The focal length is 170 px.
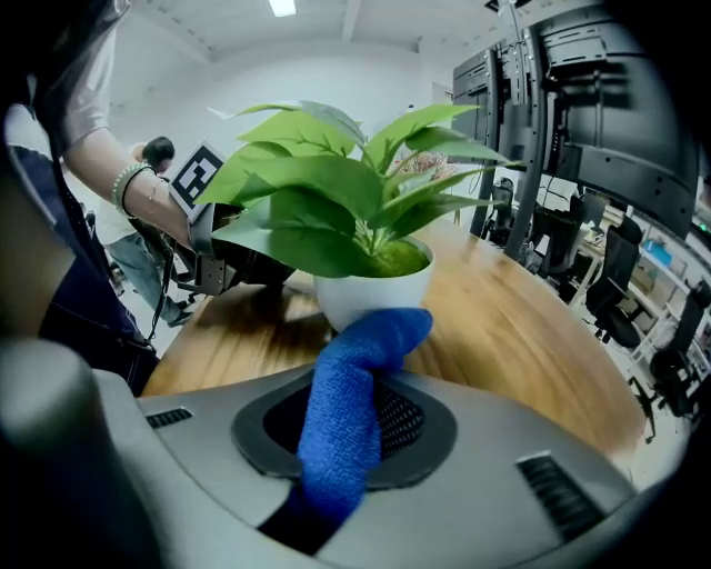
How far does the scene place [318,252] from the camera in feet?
0.365

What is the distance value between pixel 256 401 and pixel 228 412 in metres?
0.012

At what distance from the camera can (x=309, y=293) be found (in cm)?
22.2

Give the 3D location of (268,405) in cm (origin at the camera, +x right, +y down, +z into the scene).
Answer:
(-3.4, 4.9, 5.4)

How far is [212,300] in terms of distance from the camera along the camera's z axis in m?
0.207

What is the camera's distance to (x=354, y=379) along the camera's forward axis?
7.5 cm

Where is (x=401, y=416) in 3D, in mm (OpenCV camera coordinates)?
(23, 62, 65)

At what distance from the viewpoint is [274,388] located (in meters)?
0.066

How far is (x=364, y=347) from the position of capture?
8.7cm

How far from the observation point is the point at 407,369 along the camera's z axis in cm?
13.6

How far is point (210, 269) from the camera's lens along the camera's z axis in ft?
0.493

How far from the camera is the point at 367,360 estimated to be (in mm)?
84

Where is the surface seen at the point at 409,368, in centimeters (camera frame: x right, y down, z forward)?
(5.0, 7.6, 13.7)
